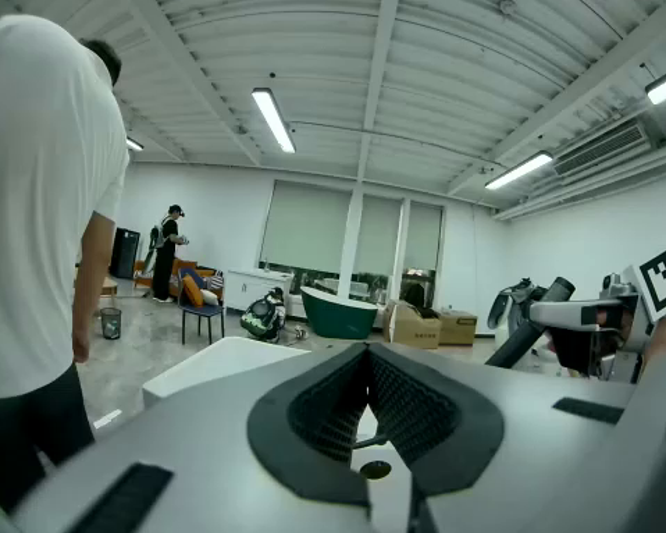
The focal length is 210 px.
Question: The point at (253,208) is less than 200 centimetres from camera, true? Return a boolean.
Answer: False

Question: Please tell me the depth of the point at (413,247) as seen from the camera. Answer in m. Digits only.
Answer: 3.664

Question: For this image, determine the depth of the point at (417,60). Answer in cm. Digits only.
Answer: 112.8

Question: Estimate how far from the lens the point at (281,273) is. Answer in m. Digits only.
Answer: 3.722

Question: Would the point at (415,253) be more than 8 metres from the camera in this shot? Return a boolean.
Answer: False

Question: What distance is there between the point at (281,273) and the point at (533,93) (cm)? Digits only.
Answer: 413.7

